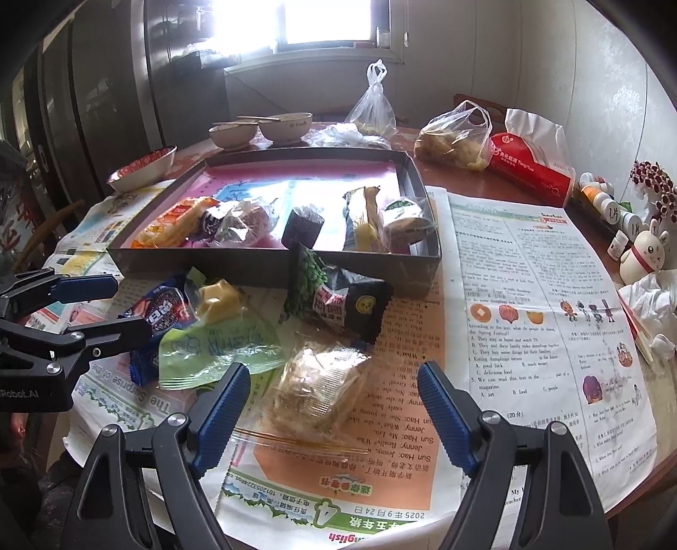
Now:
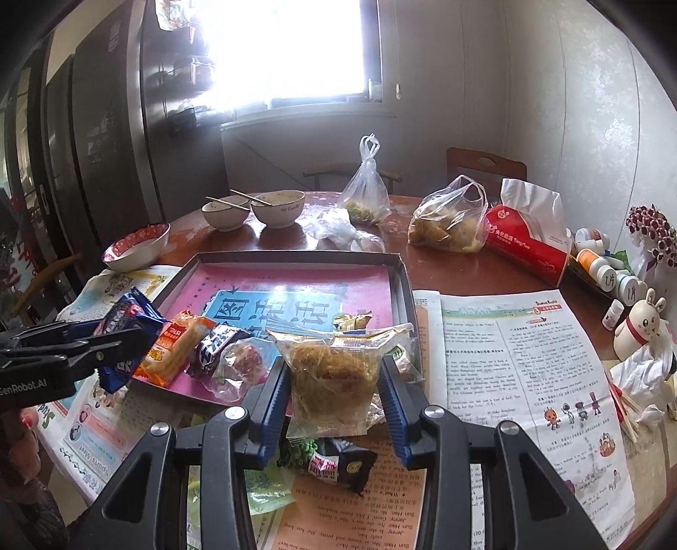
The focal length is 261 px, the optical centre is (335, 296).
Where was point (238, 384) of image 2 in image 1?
[243, 232]
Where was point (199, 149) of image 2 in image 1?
[203, 90]
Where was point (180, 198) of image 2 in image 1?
[183, 137]
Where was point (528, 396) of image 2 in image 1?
[541, 284]
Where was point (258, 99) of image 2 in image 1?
[263, 45]
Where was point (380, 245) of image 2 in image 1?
[387, 147]
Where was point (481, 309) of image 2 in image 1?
[488, 208]
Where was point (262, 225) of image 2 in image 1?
[269, 142]
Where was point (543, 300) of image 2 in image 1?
[548, 213]
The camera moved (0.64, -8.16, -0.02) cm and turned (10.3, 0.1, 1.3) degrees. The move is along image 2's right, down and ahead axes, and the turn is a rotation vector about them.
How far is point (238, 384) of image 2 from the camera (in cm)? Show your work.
Match in image 1: (243, 232)
Lens distortion: too large to triangulate
Estimated depth ≈ 18.7 cm
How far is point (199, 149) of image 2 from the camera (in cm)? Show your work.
Match in image 1: (203, 90)
Lens distortion: too large to triangulate
Estimated depth ≈ 95.0 cm
